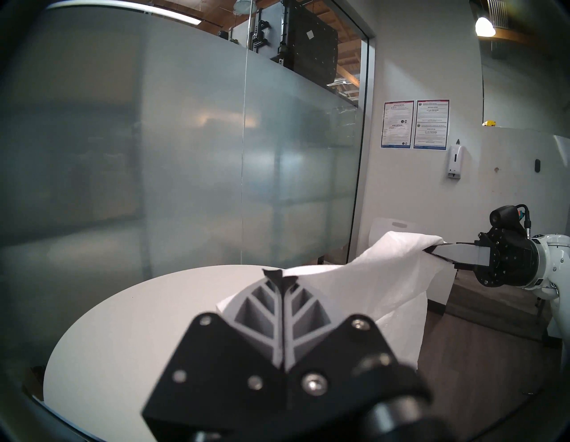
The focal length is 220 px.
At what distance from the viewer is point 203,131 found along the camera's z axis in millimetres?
899

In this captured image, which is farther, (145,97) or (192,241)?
(192,241)

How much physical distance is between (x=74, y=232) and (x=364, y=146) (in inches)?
89.69

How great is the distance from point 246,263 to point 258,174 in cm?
50.9

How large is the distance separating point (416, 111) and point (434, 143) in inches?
13.33

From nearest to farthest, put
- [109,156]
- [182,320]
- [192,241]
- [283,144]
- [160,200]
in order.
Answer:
[182,320] → [109,156] → [160,200] → [192,241] → [283,144]

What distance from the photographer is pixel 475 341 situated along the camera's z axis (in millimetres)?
1488

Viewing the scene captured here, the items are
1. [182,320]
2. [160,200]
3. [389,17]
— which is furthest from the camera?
[389,17]

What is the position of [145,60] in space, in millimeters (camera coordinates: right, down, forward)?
(-516, -601, 668)

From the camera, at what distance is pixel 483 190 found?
1.544 metres

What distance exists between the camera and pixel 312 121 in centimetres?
142.6

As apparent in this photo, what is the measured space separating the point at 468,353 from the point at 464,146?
1693 mm

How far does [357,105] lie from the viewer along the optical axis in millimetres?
1919

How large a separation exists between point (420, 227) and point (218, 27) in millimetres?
4263

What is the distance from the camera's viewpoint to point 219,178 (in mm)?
1002

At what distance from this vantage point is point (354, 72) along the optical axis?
2164 mm

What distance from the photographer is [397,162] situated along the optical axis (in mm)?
1983

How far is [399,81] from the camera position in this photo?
182.9cm

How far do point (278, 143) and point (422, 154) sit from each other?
1.431m

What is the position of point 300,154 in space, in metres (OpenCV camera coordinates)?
(0.111, -0.438, 1.389)

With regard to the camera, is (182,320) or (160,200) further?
(160,200)

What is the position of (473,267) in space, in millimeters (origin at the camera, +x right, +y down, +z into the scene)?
(244, 59, 243)

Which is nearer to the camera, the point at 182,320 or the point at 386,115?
the point at 182,320
